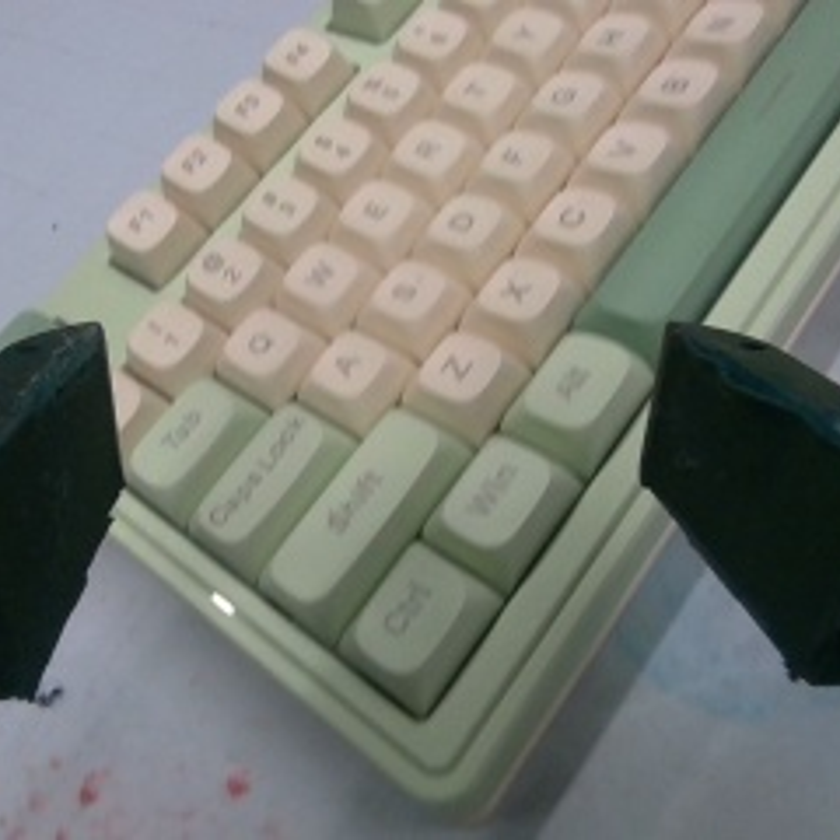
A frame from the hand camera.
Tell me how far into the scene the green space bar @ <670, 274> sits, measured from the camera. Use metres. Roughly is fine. About 0.13 m from the camera.
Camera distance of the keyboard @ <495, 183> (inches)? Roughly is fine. Estimated at 6 in.
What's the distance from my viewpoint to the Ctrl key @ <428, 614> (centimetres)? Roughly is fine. Looks like 12 cm.
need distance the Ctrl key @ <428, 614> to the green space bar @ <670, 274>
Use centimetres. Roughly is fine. Roughly 7 cm.
